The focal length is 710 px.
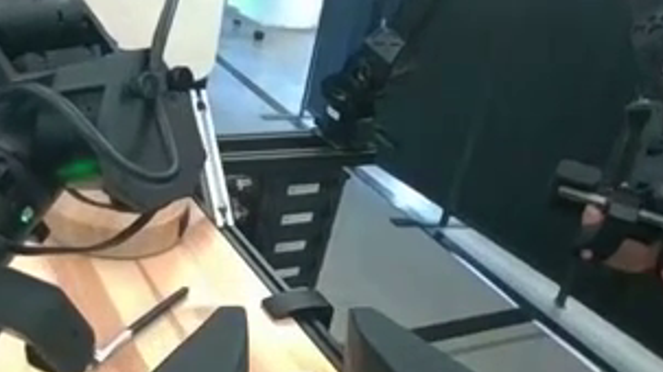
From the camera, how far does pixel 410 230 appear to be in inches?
109.85

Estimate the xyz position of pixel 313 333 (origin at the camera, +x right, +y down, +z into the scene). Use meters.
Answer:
(-0.017, 0.128, 0.613)

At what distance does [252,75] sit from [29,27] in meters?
3.525

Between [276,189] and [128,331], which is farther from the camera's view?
[276,189]

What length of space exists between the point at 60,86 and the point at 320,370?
340mm

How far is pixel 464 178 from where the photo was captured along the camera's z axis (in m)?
2.746

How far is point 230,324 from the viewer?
0.316ft

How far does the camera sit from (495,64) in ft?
8.390

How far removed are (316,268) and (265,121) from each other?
2.364m

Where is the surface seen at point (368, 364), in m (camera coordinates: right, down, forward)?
(0.005, 0.023, 0.093)

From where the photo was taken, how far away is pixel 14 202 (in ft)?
1.013

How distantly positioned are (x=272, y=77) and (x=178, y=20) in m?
3.313

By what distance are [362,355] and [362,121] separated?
85.3 cm

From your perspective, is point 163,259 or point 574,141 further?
point 574,141

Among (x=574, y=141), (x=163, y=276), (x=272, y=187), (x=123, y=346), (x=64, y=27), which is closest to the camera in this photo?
(x=64, y=27)

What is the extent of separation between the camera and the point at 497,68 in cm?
256.0

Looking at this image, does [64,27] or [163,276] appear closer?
[64,27]

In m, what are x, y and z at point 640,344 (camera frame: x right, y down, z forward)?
(0.931, 0.488, 2.281)

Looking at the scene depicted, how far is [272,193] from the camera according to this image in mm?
900

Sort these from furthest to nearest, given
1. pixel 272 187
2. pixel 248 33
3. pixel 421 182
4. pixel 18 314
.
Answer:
pixel 248 33
pixel 421 182
pixel 272 187
pixel 18 314

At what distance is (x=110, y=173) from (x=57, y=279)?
1.103 feet

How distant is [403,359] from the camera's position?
86 millimetres

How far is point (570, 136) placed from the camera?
2.381 metres
